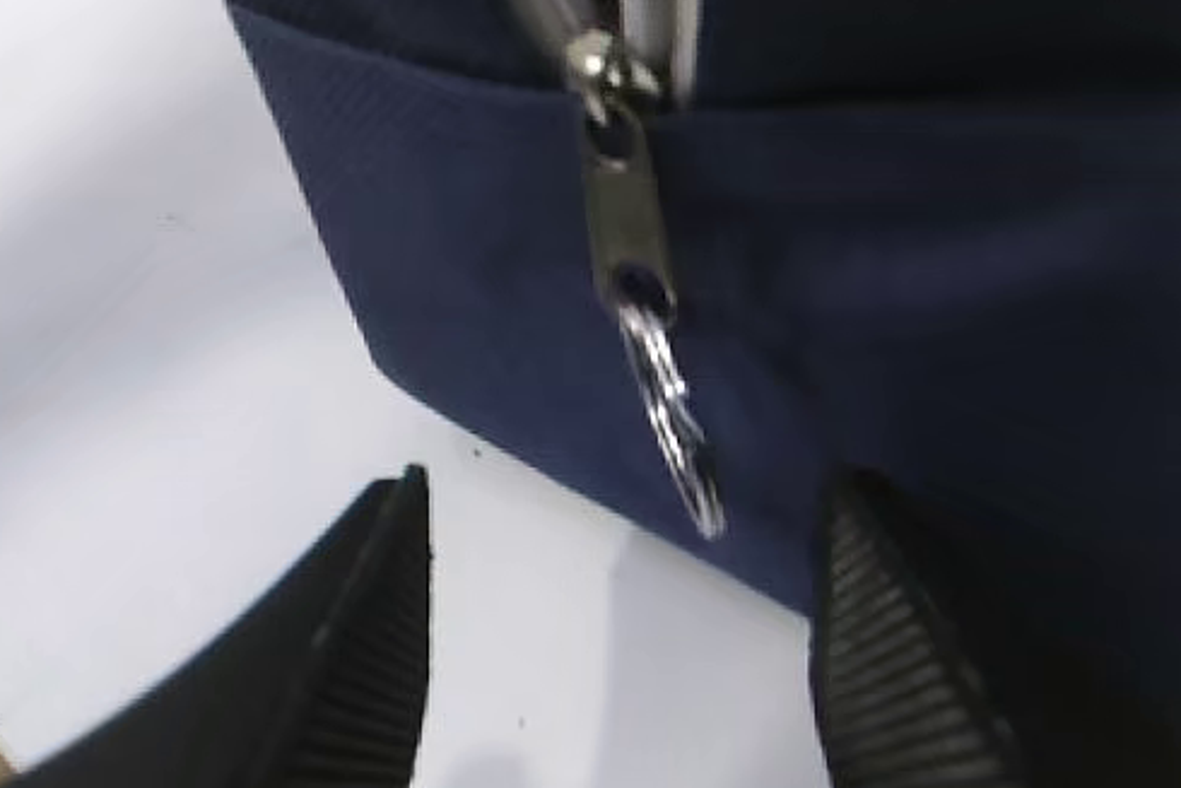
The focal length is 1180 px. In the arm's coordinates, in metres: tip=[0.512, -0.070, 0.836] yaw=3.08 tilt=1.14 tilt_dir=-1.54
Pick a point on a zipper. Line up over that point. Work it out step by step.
Zipper: at (615, 63)
Where the gripper would land: (694, 770)
Error right in the picture ≈ 0.009 m (measured in the arm's xy plane; from this camera angle, the point appears left of the landing spot)
Error up in the picture ≈ 0.024 m
Picture right, in the arm's axes = (cos(yaw), sin(yaw)) = (cos(3.08), sin(3.08)) = (-0.998, 0.062)
Picture up, in the arm's axes = (-sin(yaw), cos(yaw)) = (-0.062, -0.998)
Move = error right × picture right + error up × picture up = 0.009 × (-0.998, 0.062) + 0.024 × (-0.062, -0.998) = (-0.010, -0.023) m
Target = tip + move = (0.512, -0.070) + (-0.010, -0.023) = (0.502, -0.093) m
Length of the move = √((-0.010)² + (-0.023)²) = 0.025 m
Lined up to begin with (within 0.02 m)? 0.025 ≥ 0.02, so no
